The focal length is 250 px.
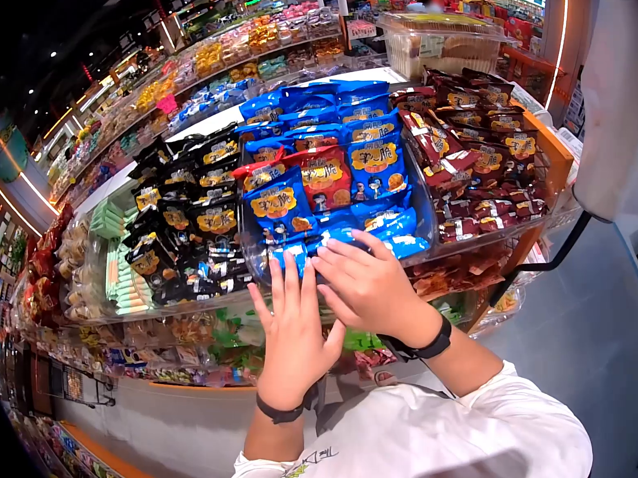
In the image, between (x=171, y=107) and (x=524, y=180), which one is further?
(x=171, y=107)

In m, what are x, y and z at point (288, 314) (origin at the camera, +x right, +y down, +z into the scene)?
(-0.040, 0.096, 0.307)

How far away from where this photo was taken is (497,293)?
0.546 m

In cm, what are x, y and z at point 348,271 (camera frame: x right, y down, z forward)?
(3.6, 4.0, 30.1)

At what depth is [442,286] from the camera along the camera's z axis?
0.476 meters

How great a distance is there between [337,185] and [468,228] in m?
0.204

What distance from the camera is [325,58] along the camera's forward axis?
5.675 feet

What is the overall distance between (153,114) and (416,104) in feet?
9.408

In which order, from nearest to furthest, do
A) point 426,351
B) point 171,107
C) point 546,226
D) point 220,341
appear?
point 426,351
point 546,226
point 220,341
point 171,107

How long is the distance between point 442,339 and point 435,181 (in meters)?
0.203

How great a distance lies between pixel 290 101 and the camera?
35.0cm

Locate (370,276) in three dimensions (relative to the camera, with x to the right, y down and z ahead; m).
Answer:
(0.059, 0.044, 0.283)

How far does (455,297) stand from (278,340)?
27.24 inches

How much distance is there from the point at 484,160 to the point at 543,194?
14.7 centimetres

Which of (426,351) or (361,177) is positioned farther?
(361,177)

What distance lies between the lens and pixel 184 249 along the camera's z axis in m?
0.411

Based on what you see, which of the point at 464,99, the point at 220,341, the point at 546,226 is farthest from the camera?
the point at 220,341

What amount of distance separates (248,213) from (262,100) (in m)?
0.191

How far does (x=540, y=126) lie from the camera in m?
0.275

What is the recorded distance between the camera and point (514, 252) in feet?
1.514

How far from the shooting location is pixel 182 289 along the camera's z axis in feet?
1.280

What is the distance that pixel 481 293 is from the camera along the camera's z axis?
2.327 feet
